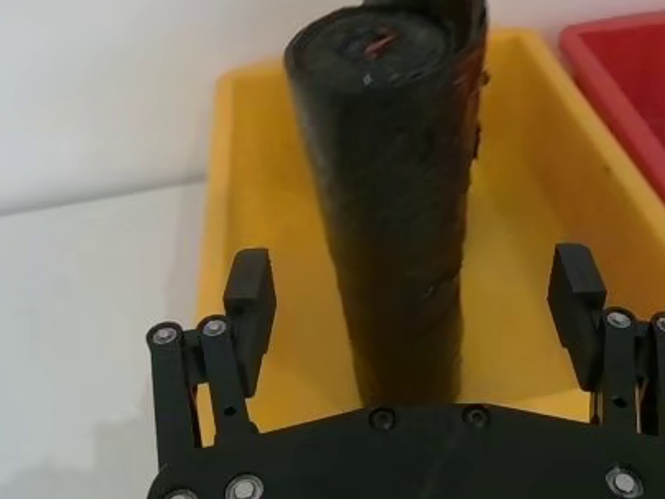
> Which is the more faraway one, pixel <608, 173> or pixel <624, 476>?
That would be pixel <608, 173>.
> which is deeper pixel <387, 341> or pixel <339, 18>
That's pixel <387, 341>.
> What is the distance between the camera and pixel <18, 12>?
It's roughly 31 cm from the lens.
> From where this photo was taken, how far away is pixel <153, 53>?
Depth: 34 cm.
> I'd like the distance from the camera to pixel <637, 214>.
Roughly 25 cm.
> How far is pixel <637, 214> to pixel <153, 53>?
Looks like 25 cm.
